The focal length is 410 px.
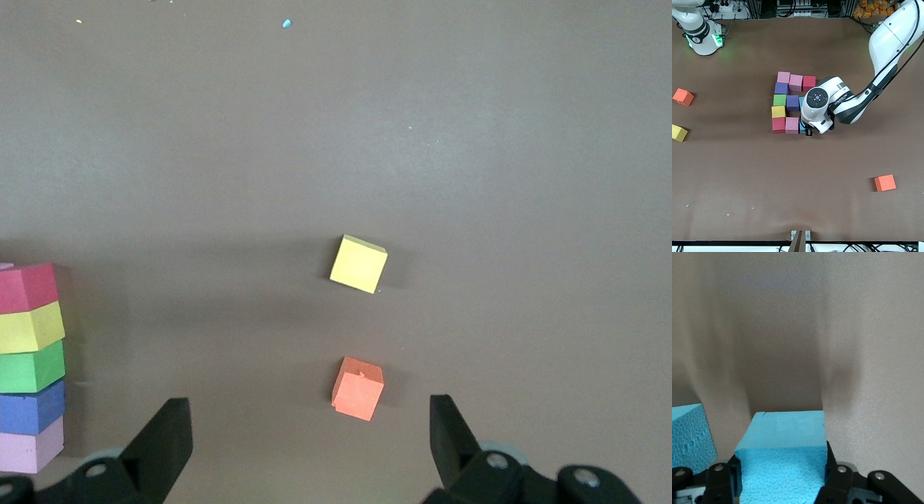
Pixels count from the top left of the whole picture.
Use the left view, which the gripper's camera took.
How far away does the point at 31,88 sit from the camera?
575 mm

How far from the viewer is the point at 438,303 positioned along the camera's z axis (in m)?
0.609

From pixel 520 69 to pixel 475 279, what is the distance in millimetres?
299

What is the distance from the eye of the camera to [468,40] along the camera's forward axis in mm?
548

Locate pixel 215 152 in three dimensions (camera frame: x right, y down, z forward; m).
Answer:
(-0.176, -0.145, 0.583)

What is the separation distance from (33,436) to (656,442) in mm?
951

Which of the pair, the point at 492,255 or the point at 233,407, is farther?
the point at 233,407

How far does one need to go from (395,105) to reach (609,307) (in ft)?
1.433

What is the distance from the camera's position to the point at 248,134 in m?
0.577

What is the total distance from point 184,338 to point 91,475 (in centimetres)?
56.5

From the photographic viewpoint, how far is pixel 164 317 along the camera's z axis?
0.625 m

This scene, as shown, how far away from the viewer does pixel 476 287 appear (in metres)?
0.604

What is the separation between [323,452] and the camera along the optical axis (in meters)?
0.655

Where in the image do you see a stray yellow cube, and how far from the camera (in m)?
(358, 263), 0.543 m

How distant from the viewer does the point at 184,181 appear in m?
0.591

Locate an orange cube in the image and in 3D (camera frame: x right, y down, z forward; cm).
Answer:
(358, 387), at (2.8, 18.9, 57.2)

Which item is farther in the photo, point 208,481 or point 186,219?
point 208,481

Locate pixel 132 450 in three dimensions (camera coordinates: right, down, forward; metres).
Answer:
(-0.058, 0.055, 0.113)
